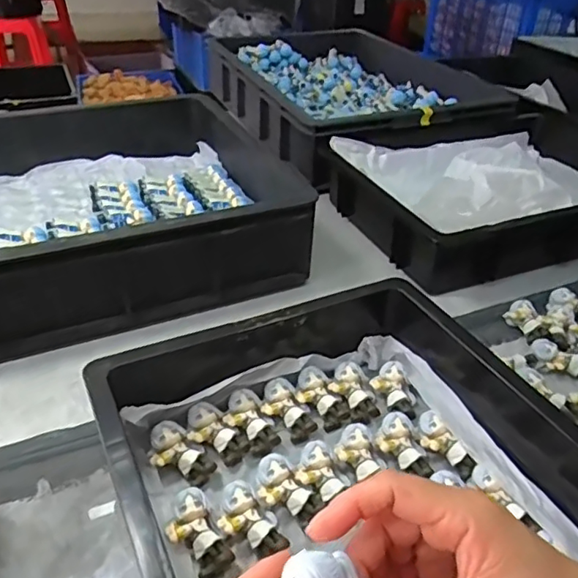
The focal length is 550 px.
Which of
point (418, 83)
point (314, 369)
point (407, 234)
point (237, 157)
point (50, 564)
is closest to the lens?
point (50, 564)

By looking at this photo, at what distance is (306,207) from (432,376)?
23.3 centimetres

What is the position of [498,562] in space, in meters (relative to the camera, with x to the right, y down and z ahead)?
(0.089, 0.116, 0.235)

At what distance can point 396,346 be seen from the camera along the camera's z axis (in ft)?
1.789

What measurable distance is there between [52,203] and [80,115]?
159 millimetres

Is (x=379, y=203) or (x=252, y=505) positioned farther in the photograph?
(x=379, y=203)

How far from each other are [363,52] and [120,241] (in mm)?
818

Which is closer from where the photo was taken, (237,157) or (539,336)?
(539,336)

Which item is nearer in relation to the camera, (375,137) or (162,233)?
(162,233)

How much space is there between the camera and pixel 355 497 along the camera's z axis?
0.814 ft

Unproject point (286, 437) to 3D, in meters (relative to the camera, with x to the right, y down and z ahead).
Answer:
(-0.002, 0.129, 0.479)

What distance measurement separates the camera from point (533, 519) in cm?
39.8

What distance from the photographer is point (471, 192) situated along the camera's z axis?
25.62 inches

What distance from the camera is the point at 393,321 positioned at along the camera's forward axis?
1.785 ft

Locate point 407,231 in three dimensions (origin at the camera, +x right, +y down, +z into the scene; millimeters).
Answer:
(142, -69, 662)

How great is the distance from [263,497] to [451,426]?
17.2 centimetres

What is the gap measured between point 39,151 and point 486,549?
788 millimetres

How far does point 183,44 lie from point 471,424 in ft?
6.401

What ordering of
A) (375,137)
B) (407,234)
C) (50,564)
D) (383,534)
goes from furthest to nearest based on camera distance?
(375,137) → (407,234) → (50,564) → (383,534)

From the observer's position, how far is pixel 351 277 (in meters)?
0.686

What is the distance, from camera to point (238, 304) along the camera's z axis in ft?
2.177

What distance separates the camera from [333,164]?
31.06 inches

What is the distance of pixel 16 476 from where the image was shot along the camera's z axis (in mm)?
448
